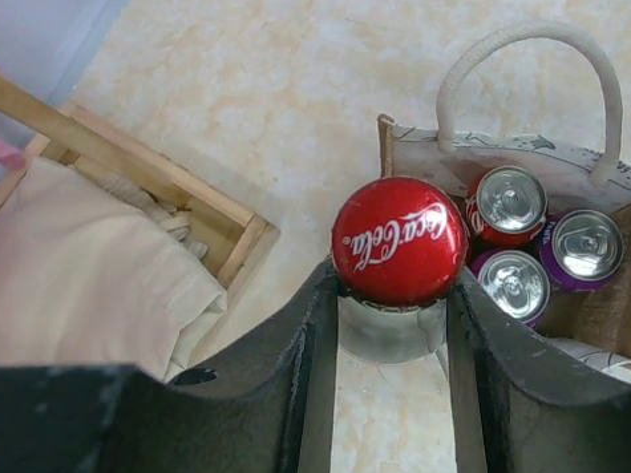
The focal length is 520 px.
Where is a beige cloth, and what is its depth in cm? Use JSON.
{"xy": [75, 281], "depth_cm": 42.8}
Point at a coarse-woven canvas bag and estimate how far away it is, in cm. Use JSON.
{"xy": [582, 178], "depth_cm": 39.3}
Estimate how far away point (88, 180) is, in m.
0.468
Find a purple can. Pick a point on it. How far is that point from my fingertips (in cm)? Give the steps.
Where the fingertips would meet: at (396, 279), depth ≈ 14.9 cm
Purple can: at (579, 241), depth ≈ 39.1 cm
Ahead = object depth − fingertip depth = 39.1 − 14.9 = 24.2 cm
Right of the fingertips ≈ 14.0 cm
Down from the fingertips ≈ 0.3 cm
Straight-line distance = √(ahead² + right² + down²) = √(24.2² + 14.0² + 0.3²) = 28.0 cm
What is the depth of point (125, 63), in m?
0.556
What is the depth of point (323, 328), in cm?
10.2
